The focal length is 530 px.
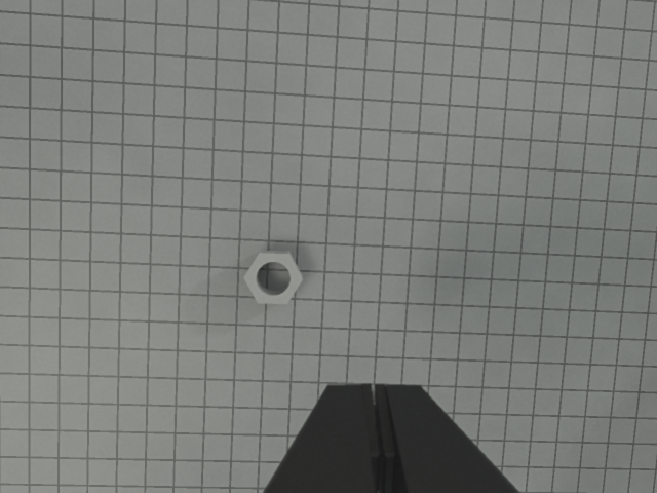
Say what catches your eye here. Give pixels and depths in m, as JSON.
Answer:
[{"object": "nut", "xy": [269, 294], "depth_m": 0.168}]

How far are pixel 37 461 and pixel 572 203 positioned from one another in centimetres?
19.9

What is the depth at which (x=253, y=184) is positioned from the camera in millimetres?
171

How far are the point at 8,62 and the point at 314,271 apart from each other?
0.115 metres

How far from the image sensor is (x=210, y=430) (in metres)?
0.178

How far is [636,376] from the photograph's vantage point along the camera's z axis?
7.34 inches

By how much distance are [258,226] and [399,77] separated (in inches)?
2.63

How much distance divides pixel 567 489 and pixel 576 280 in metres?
0.075

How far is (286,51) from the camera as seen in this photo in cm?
16.8

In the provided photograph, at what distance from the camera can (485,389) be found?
18.3 cm

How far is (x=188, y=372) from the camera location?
0.176 m

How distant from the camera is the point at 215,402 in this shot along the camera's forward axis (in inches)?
6.98

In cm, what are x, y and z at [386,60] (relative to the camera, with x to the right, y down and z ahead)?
(1.9, -6.0, 17.0)

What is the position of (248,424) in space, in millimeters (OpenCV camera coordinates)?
(-27, 60, 179)

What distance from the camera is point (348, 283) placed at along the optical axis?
0.177 m
